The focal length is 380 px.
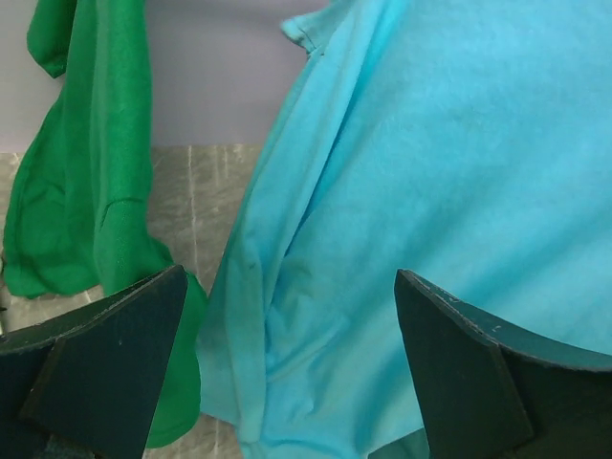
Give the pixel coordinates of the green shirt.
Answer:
[86, 172]

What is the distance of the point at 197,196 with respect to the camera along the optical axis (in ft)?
1.94

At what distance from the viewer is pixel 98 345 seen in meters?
0.09

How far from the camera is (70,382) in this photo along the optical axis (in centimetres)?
7.7

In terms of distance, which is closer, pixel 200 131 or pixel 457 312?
pixel 457 312

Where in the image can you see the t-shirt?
(431, 191)

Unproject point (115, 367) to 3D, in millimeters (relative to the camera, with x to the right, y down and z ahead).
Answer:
(-48, 35, 95)

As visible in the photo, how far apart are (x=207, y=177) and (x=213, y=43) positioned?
206mm

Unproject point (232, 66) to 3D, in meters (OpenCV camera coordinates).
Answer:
(-0.106, -0.244, 0.549)

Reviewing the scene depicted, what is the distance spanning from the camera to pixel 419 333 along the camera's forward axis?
0.387 feet

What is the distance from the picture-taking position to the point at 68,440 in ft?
0.26

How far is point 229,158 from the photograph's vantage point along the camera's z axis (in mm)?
664

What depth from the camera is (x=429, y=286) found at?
121 mm

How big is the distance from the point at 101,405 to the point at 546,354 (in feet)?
0.32

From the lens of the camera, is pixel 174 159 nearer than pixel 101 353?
No

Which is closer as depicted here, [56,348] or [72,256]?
[56,348]

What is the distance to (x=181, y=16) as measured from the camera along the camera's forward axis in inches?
17.87

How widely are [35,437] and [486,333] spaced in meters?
0.09
